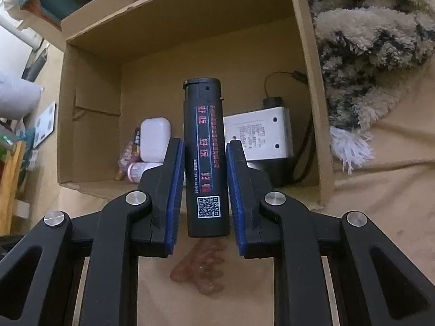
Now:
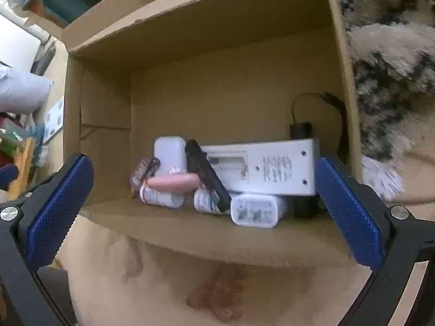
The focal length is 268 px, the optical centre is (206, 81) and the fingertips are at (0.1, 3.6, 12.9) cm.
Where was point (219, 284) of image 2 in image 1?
[201, 257]
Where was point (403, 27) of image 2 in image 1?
[363, 10]
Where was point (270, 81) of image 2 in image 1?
[246, 63]
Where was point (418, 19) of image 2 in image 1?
[379, 3]
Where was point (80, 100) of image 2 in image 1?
[75, 85]
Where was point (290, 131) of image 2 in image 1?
[263, 103]
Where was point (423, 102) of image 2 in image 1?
[388, 77]
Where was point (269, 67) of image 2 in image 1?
[245, 52]
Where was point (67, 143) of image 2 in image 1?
[61, 127]
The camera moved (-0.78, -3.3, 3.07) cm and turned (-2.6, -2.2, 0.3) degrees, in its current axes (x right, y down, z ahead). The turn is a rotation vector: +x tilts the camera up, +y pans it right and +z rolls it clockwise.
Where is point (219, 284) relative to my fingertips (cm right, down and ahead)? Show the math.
Same point in image 1: (201, 257)
Lens distortion: too large to triangulate
Depth: about 21.1 cm
Right of the camera: about 1.3 cm
Down from the camera: about 20.3 cm
From the fingertips = (right, down, depth) - fingertips = (1.3, 20.3, 21.1) - (0.1, 3.6, 12.9) = (1.2, 16.7, 8.2) cm
Between the fingers? no
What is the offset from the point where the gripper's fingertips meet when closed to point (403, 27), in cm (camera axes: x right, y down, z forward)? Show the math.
Same point in image 1: (363, 10)
Lens distortion: significant, but it mostly cancels in the depth
Without the rotation = (363, 10) rotated by (2.6, 2.2, -0.3) degrees = (379, -6)
Parallax in y = -6 - 27 = -33 px
Pixels from centre = -6 - 81 = -87 px
Depth = (focal length * move down - pixels from centre * move ahead) / parallax = (268 * (-3.3) - (-87) * 3.07) / (-33) = (-884.4 - (-267.09)) / (-33) = -617.31 / (-33) = 18.7 cm
Right of the camera: about 17.4 cm
Down from the camera: about -4.8 cm
From the fingertips = (right, down, depth) - fingertips = (17.4, -4.8, 18.7) - (0.1, 3.6, 12.9) = (17.3, -8.4, 5.8) cm
Between the fingers? no
